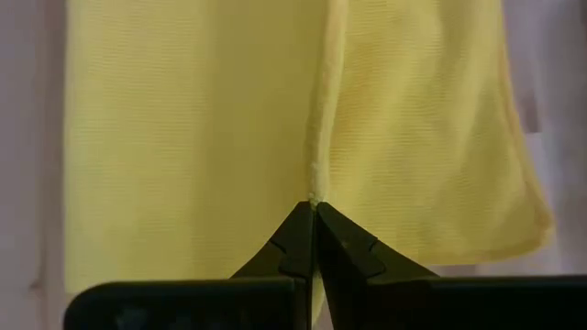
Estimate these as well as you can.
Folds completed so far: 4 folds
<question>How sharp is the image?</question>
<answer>The image is soft and somewhat blurry.</answer>
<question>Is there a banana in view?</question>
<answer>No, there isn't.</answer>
<question>What's the camera depth reading for the yellow cloth near 183,137 in mm?</question>
<answer>153 millimeters</answer>
<question>Depth of the point at 209,63 from the viewer in mm?</question>
<answer>156 millimeters</answer>
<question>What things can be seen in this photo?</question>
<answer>A cloth, a pale surface and black gripper fingers.</answer>
<question>Please report the distance between the lens and the point at 419,51. I need it in mm.</question>
<answer>154 millimeters</answer>
<question>96 millimeters: is the point at 374,196 farther than that from the camera? Answer yes or no.</question>
<answer>yes</answer>
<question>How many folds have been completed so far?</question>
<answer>So far, 4 folds have been completed.</answer>
